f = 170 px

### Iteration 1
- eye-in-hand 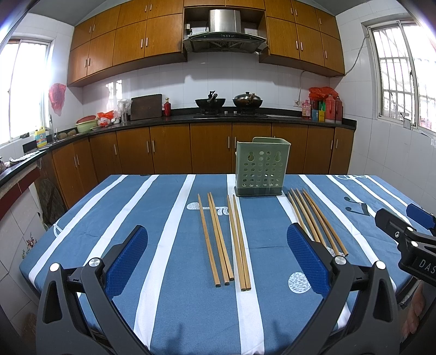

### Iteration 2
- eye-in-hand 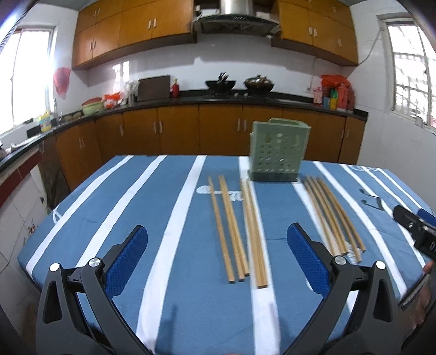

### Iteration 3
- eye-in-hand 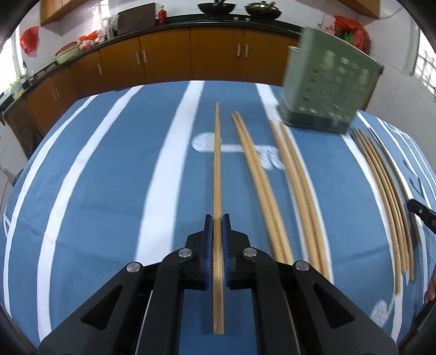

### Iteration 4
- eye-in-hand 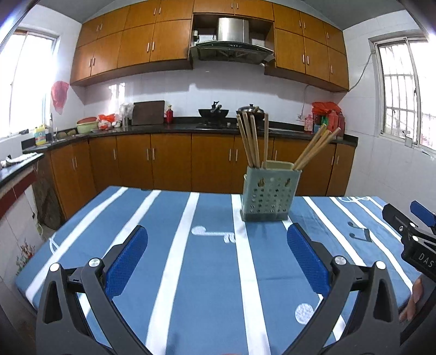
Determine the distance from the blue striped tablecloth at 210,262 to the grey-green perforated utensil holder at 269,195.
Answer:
about 212 millimetres
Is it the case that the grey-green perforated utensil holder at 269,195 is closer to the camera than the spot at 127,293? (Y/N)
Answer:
N
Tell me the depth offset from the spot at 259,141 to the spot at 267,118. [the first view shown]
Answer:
about 1024 millimetres
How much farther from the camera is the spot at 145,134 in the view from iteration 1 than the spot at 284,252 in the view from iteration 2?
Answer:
1239 millimetres
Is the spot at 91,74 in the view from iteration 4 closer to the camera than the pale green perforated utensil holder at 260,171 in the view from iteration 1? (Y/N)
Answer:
N
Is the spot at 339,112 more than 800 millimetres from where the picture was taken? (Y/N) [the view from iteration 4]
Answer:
Y
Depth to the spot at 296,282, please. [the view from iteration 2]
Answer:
about 172 millimetres
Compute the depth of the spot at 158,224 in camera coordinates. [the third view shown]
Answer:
about 129 millimetres
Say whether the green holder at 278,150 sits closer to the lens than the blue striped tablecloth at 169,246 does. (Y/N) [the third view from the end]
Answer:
N
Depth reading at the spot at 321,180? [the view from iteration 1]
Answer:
about 532 millimetres
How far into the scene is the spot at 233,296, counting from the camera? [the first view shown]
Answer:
about 185 millimetres
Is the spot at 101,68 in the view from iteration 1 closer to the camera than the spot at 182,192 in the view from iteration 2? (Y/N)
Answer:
N
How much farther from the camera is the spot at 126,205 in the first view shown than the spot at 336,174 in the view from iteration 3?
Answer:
225 millimetres
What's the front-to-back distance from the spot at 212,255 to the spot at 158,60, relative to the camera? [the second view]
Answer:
about 1388 millimetres
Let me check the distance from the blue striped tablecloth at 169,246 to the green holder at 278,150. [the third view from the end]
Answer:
about 299 millimetres
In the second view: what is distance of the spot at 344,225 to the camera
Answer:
about 250 millimetres
